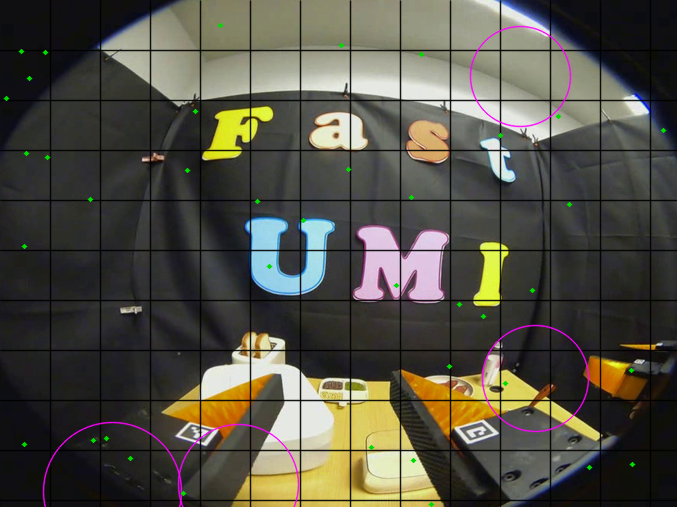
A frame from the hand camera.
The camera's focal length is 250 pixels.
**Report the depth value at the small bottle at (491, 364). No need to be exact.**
622 millimetres.

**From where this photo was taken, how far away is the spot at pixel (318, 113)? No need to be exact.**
The spot at pixel (318, 113) sits about 901 millimetres away.

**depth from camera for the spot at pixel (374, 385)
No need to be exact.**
That's 730 millimetres.

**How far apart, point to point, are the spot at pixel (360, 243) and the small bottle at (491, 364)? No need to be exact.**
Somewhere around 690 millimetres.

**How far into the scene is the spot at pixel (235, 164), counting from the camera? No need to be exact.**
The camera is 869 millimetres from the spot at pixel (235, 164).

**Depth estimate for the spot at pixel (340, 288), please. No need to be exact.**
The spot at pixel (340, 288) sits about 861 millimetres away.

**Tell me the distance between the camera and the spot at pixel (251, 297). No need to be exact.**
Depth: 854 millimetres.

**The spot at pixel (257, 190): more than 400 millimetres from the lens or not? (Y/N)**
Y.

